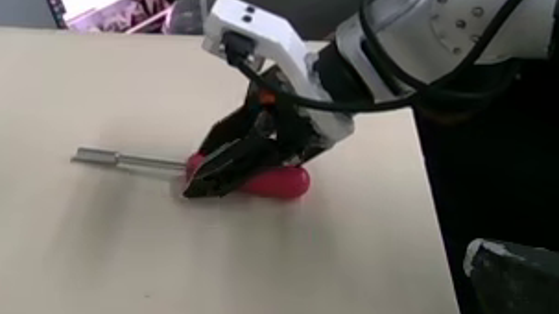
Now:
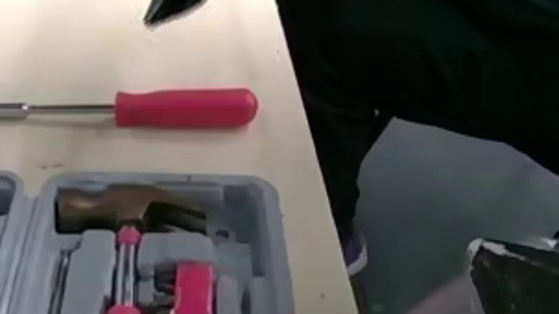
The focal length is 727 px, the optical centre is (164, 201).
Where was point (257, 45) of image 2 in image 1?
[403, 211]
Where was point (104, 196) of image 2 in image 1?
out of view
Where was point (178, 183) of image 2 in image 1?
out of view
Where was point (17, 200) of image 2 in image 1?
out of view
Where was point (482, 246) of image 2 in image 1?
on the gripper
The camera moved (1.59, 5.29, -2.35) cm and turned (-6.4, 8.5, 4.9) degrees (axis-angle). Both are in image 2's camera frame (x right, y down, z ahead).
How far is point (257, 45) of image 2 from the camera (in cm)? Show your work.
Match in image 1: (403, 211)
Lens distortion: small
Without the rotation = (403, 211) rotated by (6.4, -8.5, -4.9) degrees = (286, 115)
Shift in y = 115 − 45 = 70 px
Pixels from centre = 115 − 201 = -86 px
Depth = (focal length × move down − pixels from centre × move ahead) ÷ shift = (727 × 5.29 − (-86) × (-2.35)) ÷ 70 = (3845.83 − 202.1) ÷ 70 = 3643.73 ÷ 70 = 52.1 cm
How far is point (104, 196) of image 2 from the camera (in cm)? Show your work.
Match in image 1: out of view, so can't triangulate
Depth ≈ 35.5 cm
